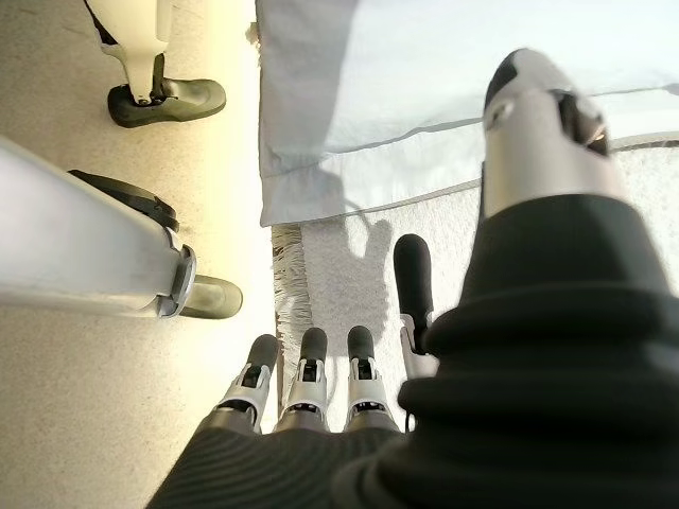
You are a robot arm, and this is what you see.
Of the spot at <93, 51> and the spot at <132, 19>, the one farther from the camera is the spot at <93, 51>.
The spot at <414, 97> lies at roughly 25 cm from the camera.
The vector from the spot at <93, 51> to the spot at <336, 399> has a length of 70 cm.
